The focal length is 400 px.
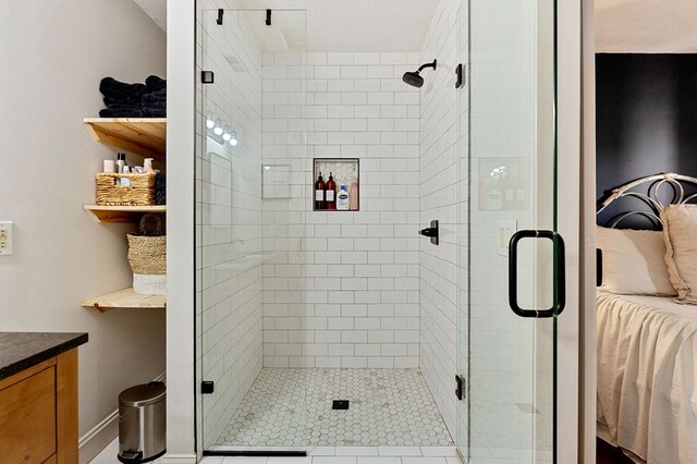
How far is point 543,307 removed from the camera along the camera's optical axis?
1.10 metres

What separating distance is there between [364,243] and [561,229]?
2183 millimetres

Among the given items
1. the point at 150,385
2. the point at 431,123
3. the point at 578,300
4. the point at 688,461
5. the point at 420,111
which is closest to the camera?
the point at 578,300

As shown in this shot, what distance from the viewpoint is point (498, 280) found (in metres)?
1.36

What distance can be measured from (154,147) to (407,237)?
1.96 metres

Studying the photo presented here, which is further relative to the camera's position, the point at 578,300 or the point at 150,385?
the point at 150,385

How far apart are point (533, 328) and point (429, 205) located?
1740mm

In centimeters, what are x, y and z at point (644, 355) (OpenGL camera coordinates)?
(142, -59, -193)

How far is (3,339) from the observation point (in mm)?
1071

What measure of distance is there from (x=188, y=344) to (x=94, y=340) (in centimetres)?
59

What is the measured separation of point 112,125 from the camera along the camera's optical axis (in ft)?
6.79

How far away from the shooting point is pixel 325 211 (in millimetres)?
3283

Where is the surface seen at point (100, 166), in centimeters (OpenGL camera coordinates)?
(-132, 35, -214)

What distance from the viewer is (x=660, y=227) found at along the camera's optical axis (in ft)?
9.77

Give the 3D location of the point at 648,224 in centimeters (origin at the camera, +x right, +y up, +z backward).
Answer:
(222, 5, -297)

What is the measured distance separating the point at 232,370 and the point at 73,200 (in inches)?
45.0

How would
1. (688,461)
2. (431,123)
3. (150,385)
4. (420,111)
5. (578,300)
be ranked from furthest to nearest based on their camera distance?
(420,111)
(431,123)
(150,385)
(688,461)
(578,300)

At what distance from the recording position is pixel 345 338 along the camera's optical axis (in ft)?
10.7

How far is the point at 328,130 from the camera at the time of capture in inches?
129

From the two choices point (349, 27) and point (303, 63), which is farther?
point (349, 27)

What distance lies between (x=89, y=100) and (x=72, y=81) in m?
0.14

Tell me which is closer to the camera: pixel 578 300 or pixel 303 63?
pixel 578 300

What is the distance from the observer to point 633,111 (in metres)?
2.93
